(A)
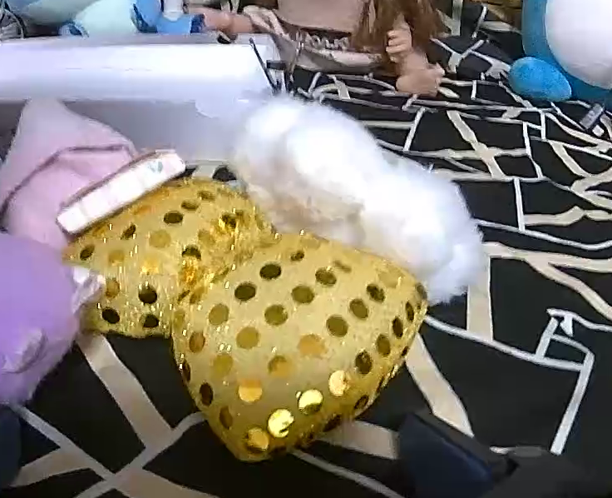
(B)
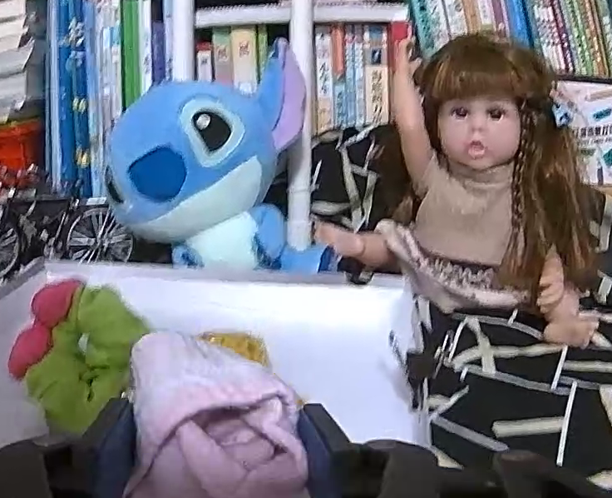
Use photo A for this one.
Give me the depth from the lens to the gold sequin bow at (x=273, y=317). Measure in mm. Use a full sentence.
Looking through the camera, the gold sequin bow at (x=273, y=317) is about 155 mm away.

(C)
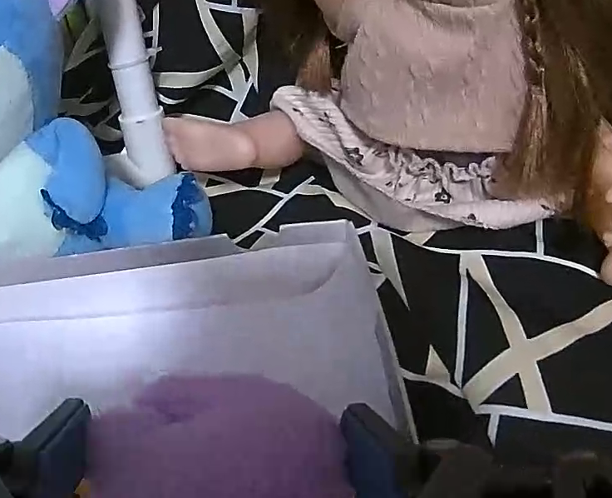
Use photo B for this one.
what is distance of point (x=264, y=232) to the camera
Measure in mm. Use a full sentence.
The camera sees point (x=264, y=232) at a depth of 486 mm.

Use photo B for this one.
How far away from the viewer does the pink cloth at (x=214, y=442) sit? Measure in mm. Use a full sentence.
The pink cloth at (x=214, y=442) is at a depth of 137 mm.

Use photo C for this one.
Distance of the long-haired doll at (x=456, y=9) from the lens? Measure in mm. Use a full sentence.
The distance between the lens and the long-haired doll at (x=456, y=9) is 237 mm.

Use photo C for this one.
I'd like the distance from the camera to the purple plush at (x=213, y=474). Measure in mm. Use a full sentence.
The purple plush at (x=213, y=474) has a depth from the camera of 130 mm.

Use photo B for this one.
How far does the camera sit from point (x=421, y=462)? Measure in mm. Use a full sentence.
The z-distance from the camera to point (x=421, y=462) is 96 mm.

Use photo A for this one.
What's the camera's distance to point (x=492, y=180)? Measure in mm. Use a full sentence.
Looking through the camera, point (x=492, y=180) is about 346 mm away.

